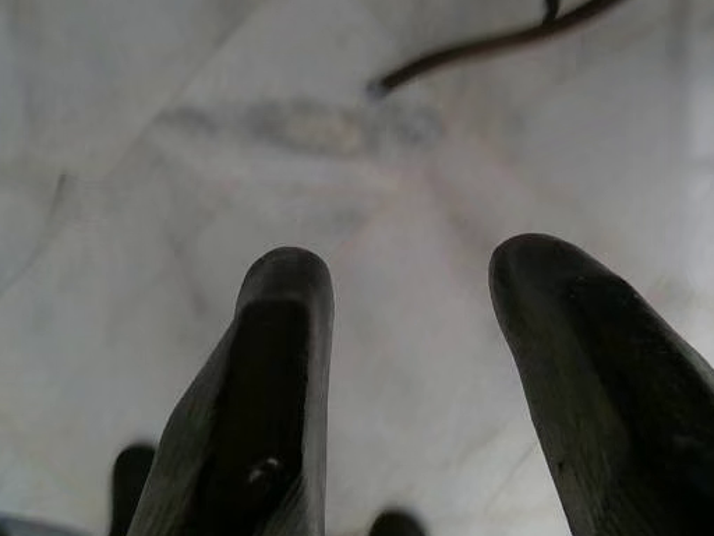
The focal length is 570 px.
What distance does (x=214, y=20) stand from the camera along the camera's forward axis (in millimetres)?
797

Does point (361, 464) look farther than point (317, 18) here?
No

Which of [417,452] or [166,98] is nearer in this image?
[417,452]

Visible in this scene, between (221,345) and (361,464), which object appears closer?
(221,345)

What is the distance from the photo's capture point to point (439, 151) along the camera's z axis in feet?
2.277

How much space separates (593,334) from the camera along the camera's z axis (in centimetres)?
6.8

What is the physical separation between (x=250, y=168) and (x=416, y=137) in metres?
0.215

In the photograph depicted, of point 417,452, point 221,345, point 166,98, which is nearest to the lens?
point 221,345

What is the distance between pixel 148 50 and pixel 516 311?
0.845m

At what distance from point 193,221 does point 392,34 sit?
0.367 metres

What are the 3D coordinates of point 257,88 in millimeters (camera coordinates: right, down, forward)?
(-137, -244, 749)

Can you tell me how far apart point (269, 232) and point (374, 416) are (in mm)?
252

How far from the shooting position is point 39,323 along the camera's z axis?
2.325 feet

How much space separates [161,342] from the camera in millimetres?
685

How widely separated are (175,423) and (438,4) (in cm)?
80.5

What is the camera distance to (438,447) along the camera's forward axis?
0.638 meters

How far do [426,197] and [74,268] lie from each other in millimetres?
456

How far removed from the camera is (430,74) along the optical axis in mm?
722

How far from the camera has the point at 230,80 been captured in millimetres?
761

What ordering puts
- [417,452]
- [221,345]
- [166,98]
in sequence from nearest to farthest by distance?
[221,345] → [417,452] → [166,98]

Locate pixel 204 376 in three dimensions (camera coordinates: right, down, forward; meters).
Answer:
(-0.019, 0.013, 0.071)

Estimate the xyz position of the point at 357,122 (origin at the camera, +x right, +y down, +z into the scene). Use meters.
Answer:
(-0.001, -0.188, 0.714)

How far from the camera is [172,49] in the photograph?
0.794 m
